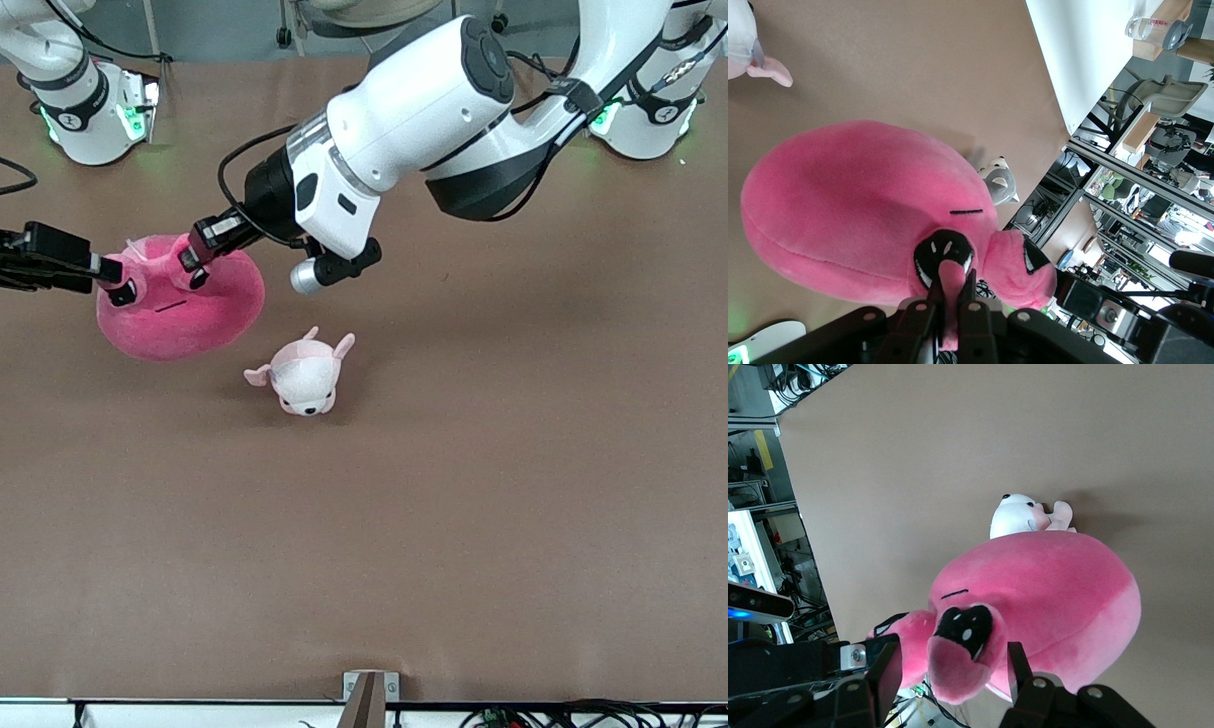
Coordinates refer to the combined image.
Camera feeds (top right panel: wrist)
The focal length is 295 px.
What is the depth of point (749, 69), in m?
0.285
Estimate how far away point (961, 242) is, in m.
0.160
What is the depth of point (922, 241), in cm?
16.7
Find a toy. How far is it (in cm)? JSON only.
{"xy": [856, 204], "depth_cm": 16.6}
